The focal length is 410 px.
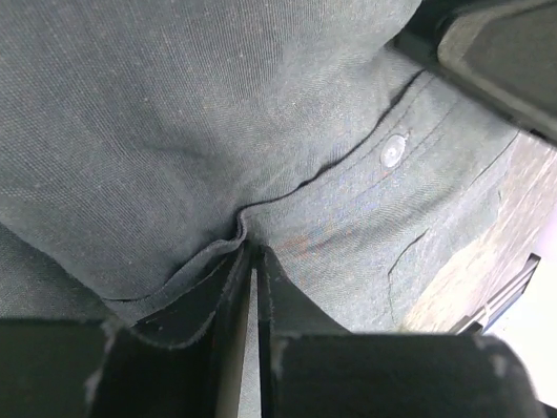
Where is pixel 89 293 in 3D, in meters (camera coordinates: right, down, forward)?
(-0.050, 0.022, 0.107)

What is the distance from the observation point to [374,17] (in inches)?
4.35

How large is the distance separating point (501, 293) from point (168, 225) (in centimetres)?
58.1

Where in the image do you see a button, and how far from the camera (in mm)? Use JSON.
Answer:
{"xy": [393, 151], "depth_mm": 161}

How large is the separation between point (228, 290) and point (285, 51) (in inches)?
2.34

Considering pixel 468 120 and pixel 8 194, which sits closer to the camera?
pixel 8 194

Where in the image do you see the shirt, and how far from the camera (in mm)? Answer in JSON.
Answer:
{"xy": [197, 86], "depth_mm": 91}

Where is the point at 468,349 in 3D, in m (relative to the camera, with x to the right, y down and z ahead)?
(0.015, 0.011, 0.033)

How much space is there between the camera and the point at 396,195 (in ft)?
0.59

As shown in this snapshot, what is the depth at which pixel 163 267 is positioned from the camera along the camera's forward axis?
0.11 meters

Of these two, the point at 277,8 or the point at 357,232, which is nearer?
the point at 277,8

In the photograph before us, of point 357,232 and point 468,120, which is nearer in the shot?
point 357,232

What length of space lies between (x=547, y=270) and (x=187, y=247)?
26.42 inches

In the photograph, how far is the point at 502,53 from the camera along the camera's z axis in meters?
0.11

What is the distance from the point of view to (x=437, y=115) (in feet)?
0.57

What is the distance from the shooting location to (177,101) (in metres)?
0.09

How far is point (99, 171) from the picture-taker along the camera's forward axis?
0.280 feet

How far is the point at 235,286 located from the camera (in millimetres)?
102
